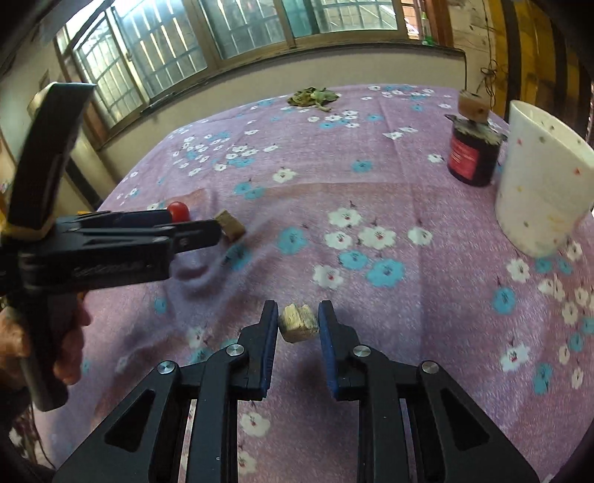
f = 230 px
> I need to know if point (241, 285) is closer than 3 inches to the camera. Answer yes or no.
no
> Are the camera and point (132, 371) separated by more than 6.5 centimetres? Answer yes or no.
yes
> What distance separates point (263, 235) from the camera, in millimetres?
Relative to the camera, point (263, 235) sits at a depth of 192 millimetres.
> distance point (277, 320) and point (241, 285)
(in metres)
The distance of point (277, 320) from point (241, 285) is about 0.060 metres.
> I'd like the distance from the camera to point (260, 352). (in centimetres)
The depth of point (260, 352) is 7.8 centimetres.
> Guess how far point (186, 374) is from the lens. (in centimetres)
The range from the camera to point (186, 374) is 6.4 centimetres.
